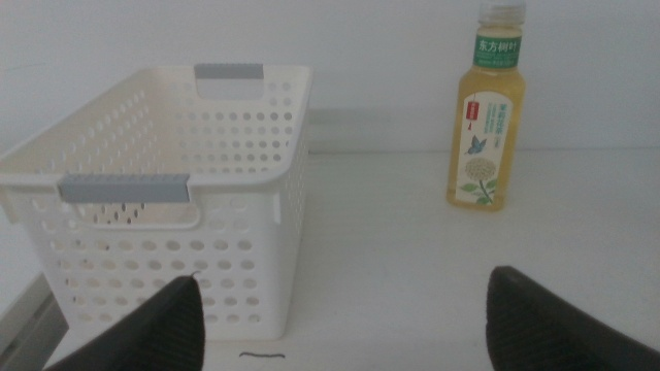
Current distance from fingertips to the yellow bottle @ (487, 113)?
=> ~14.6 in
